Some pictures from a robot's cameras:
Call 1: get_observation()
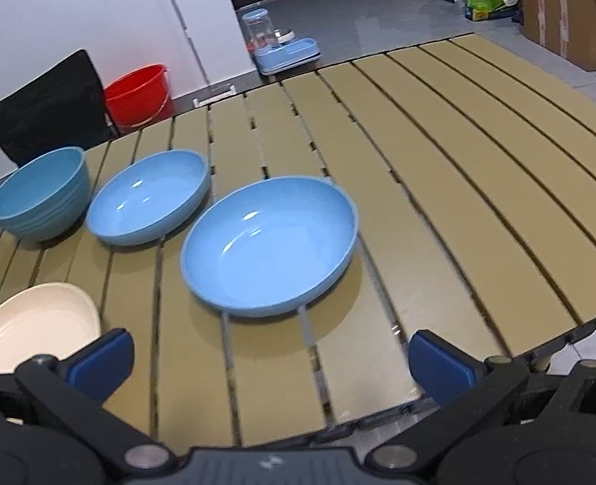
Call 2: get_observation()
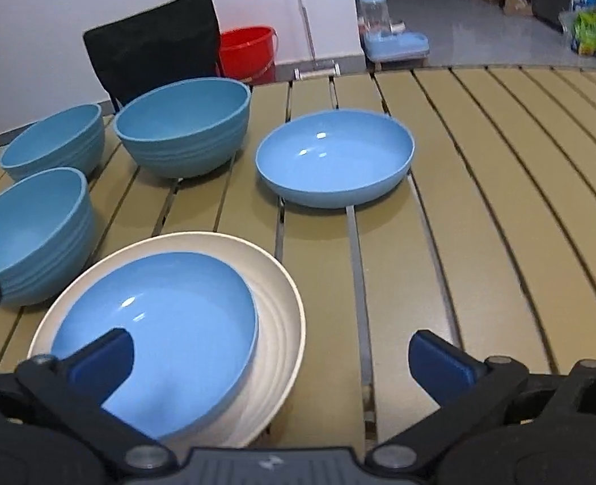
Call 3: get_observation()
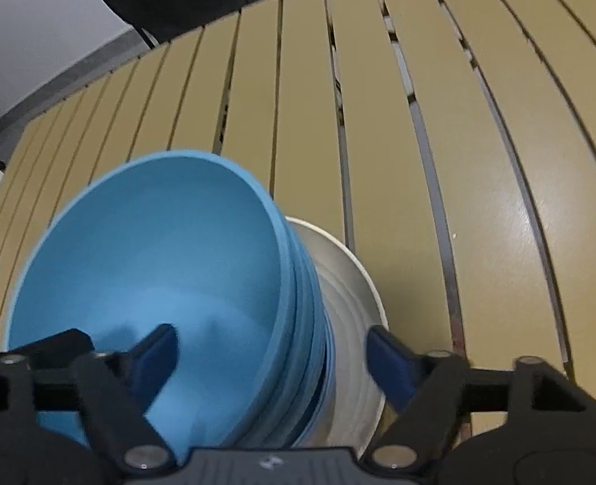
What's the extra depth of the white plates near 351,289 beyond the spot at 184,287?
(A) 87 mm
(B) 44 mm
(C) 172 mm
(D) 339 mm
B
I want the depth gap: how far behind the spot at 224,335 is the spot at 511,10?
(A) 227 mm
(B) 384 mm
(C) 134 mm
C
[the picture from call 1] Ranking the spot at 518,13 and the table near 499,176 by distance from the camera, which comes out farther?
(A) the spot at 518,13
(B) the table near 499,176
A
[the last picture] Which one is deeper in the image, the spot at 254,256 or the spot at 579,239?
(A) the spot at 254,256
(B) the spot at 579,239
B
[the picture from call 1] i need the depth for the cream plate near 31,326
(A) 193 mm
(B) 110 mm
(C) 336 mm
C
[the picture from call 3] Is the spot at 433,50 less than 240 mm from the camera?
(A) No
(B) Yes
A
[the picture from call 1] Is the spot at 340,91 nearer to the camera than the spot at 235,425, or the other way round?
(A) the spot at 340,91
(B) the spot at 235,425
B
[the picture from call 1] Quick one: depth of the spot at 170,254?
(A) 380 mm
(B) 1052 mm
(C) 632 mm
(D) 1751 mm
A
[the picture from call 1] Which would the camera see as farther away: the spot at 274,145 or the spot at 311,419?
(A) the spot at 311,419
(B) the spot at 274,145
B
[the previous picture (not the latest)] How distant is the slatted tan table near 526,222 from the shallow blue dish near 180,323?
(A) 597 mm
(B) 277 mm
B
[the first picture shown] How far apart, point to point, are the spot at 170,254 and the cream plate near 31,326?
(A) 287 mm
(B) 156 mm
B
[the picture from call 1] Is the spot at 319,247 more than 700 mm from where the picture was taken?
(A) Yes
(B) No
B
